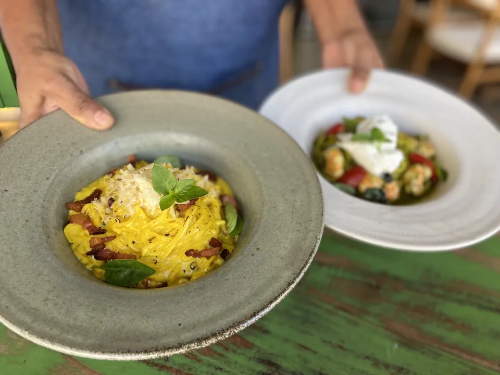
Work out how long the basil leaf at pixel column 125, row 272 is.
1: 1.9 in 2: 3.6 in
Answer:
1
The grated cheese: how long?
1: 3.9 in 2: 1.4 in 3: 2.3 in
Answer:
1
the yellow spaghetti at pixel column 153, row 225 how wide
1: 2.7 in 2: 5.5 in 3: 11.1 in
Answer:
2
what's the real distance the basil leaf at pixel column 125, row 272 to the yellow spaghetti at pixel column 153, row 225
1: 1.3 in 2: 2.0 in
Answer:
2
